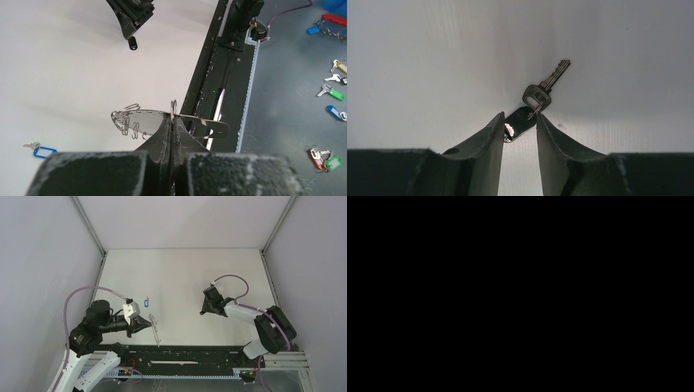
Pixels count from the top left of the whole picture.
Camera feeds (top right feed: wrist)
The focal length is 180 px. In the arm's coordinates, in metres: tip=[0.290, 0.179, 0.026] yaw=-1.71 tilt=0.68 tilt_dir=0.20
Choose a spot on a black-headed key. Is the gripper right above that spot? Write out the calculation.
Black-headed key: at (539, 92)
Spot straight below the gripper: (524, 112)
Error right in the picture ≈ 0.012 m
Error up in the picture ≈ 0.020 m
Picture right, in the arm's axes = (cos(yaw), sin(yaw)) = (cos(-1.71), sin(-1.71)) = (-0.139, -0.990)
Picture up, in the arm's axes = (-sin(yaw), cos(yaw)) = (0.990, -0.139)
Move = error right · picture right + error up · picture up = 0.012 · (-0.139, -0.990) + 0.020 · (0.990, -0.139) = (0.018, -0.015) m
Goal = tip + move = (0.290, 0.179) + (0.018, -0.015) = (0.308, 0.164) m
Length of the move = √(0.018² + (-0.015)²) = 0.023 m
Lined up (within 0.02 m)? 0.023 ≥ 0.02, so no
